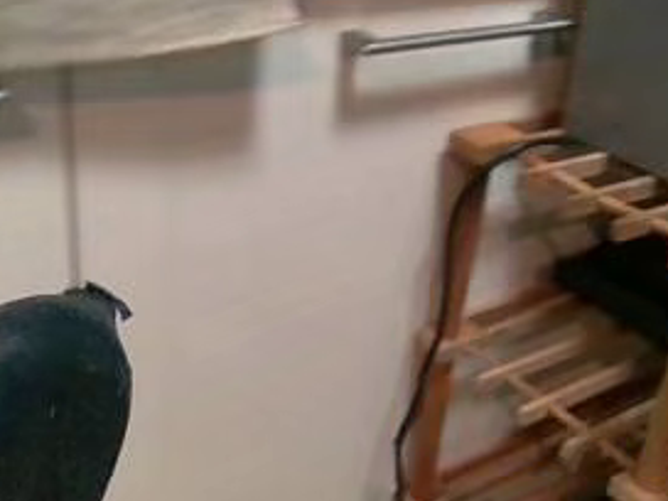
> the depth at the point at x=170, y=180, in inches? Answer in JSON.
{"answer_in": 24.8}
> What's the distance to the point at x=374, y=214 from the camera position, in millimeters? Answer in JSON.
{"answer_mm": 753}
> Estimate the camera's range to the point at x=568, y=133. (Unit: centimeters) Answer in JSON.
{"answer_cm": 76.6}
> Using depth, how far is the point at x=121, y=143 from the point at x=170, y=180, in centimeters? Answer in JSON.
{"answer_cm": 4.5}
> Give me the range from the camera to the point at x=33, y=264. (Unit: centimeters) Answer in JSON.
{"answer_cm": 59.7}
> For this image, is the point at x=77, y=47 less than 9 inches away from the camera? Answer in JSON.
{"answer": false}
